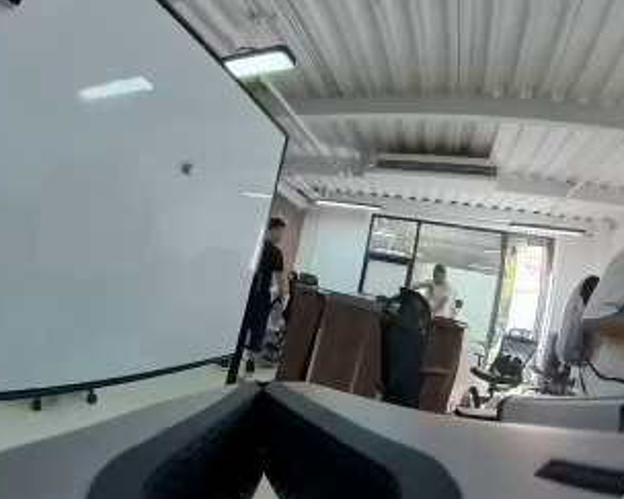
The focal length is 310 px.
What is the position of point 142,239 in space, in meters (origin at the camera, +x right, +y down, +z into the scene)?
(-0.403, -0.021, 0.672)

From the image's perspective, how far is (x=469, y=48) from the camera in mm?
1983

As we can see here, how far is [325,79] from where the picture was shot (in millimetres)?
2705

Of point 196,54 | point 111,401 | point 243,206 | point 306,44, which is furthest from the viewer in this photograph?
point 306,44

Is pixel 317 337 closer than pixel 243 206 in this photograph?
No

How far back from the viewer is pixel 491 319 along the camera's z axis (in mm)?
5171

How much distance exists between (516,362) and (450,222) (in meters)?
2.440

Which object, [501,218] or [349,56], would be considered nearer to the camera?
[349,56]

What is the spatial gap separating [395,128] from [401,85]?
0.815 m

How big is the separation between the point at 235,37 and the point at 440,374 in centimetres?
318.9

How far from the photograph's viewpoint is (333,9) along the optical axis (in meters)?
1.836

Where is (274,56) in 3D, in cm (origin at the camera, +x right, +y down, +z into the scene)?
(-22.7, -128.8, 183.4)

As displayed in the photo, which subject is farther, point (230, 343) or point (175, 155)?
point (230, 343)

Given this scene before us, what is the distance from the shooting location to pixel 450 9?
166.7 cm

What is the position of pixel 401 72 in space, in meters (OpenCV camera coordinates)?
(0.810, -1.514, 2.441)

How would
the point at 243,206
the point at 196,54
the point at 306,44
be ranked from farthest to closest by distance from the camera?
the point at 306,44
the point at 243,206
the point at 196,54

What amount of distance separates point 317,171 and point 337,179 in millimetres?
509

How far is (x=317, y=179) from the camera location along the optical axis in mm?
4983

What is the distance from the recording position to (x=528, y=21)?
1.591 metres

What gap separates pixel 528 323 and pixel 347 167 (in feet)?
13.998

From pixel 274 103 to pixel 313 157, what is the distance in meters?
1.473

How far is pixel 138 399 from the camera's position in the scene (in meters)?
2.156

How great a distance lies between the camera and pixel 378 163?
150.46 inches
